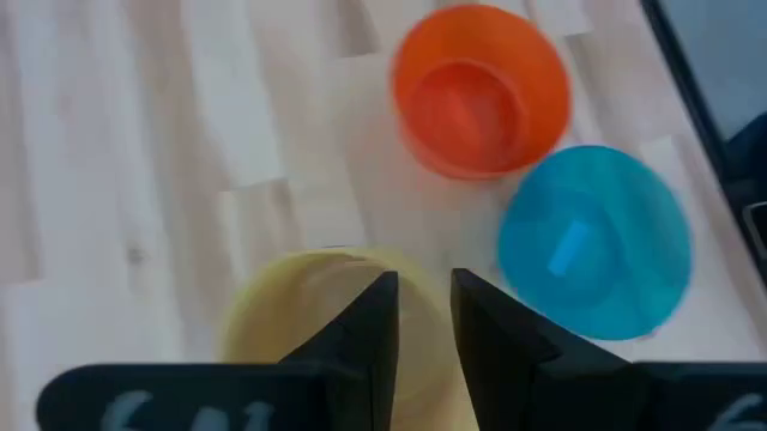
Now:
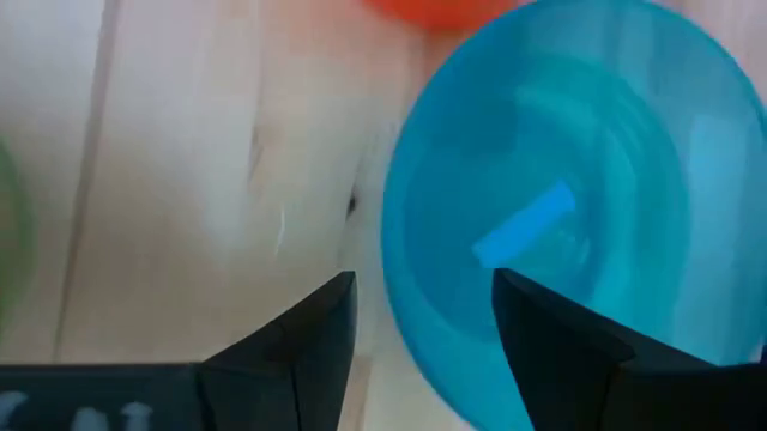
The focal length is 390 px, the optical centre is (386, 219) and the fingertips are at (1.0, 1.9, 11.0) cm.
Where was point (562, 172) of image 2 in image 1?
[584, 216]
